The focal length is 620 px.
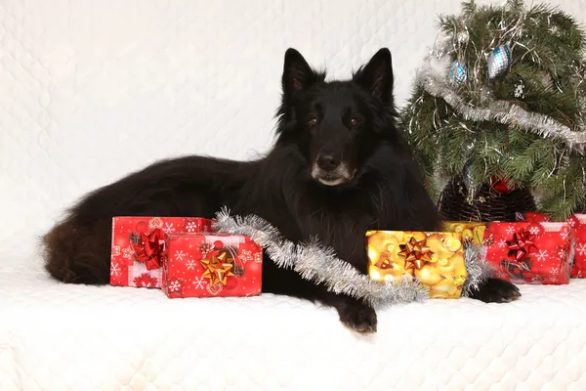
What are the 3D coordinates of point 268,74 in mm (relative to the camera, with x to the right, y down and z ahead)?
(-116, -561, 2869)

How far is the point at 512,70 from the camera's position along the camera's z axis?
234 cm

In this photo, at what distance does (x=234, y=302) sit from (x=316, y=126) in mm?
631

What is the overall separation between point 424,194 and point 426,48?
3.01 ft

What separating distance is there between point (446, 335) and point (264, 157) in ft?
3.14

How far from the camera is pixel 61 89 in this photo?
9.27 feet

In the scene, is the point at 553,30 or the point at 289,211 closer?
the point at 289,211

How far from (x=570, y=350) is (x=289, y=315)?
2.72 feet

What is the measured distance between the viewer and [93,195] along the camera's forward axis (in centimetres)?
246

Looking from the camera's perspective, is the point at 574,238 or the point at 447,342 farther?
the point at 574,238

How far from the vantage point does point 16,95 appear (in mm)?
2812

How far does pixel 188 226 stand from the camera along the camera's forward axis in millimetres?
2139

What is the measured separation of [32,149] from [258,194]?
1.25 metres

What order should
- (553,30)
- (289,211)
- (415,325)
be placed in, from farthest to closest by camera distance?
(553,30) > (289,211) > (415,325)

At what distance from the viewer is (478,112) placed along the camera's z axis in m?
2.28

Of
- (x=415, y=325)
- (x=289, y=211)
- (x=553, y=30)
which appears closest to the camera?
(x=415, y=325)

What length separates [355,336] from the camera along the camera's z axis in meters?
1.68

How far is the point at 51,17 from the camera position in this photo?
2.84 metres

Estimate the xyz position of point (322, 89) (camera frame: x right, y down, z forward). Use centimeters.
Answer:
(10, -36, 208)

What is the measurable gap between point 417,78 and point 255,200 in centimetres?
85

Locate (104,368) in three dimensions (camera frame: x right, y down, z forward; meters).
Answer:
(-0.50, 0.46, 1.64)

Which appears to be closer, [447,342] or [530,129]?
[447,342]

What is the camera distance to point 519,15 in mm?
2391
